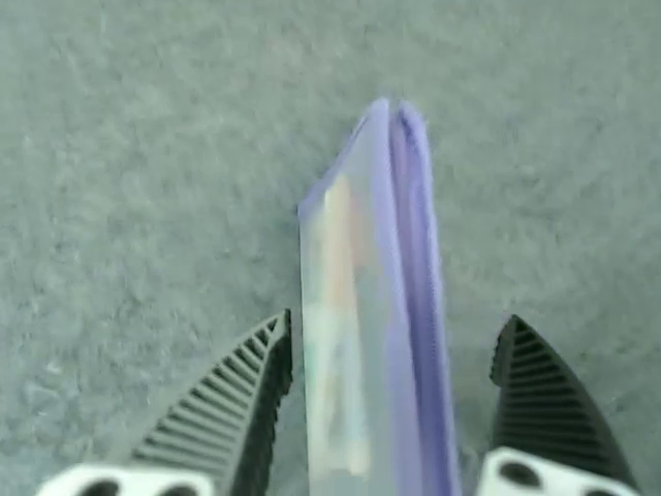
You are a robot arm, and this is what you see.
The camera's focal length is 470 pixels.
which one closer to camera, the surface at column 533, row 340 or the surface at column 79, row 22? the surface at column 533, row 340
Distance of the surface at column 228, row 147 from the lens? 29.7 centimetres
Please tell me the depth of the surface at column 283, row 72 as seen from the camera. 32.5 centimetres
From the camera, how far is the surface at column 388, row 72? 34.3 centimetres
